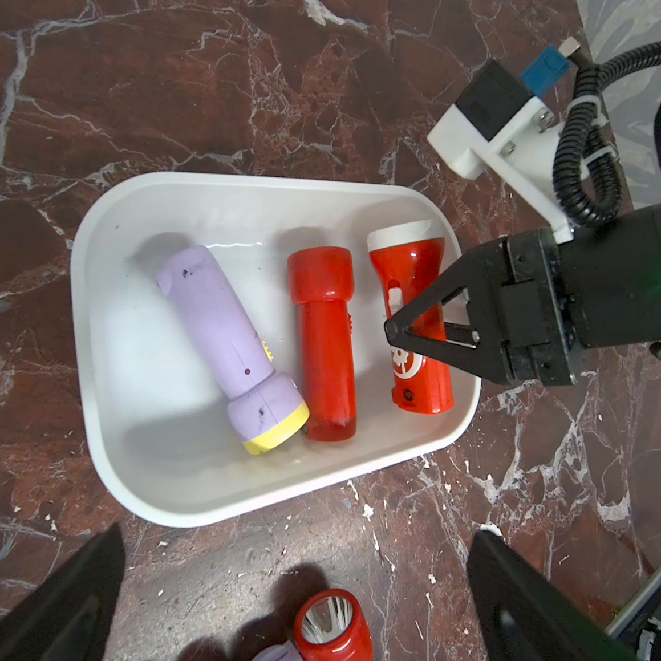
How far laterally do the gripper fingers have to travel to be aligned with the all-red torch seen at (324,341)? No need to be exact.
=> Right: 2 centimeters.
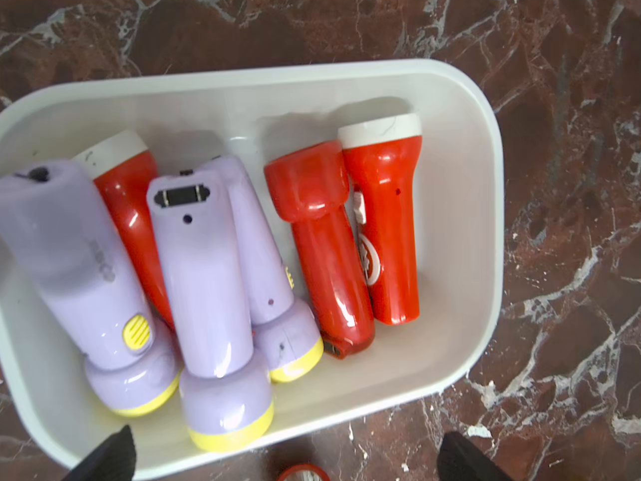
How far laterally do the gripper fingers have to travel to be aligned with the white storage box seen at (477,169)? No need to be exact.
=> Right: 11 centimeters.
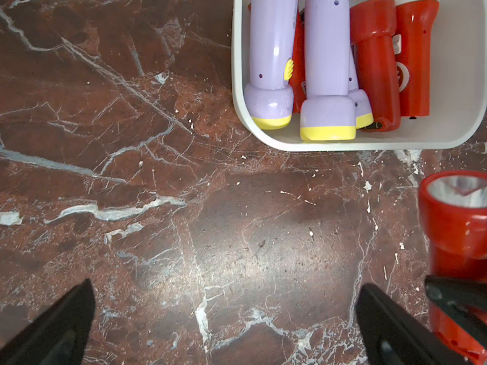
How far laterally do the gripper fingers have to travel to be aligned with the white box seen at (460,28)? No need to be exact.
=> Right: 24 centimeters.
